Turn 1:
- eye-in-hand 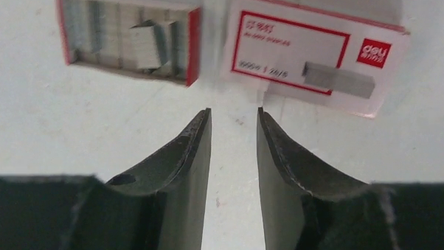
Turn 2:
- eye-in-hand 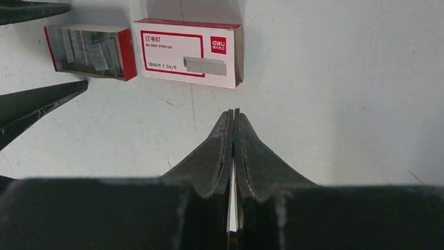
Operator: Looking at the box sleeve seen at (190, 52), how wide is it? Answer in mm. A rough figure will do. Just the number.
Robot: 38
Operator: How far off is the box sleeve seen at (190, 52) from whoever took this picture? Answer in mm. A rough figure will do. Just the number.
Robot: 193
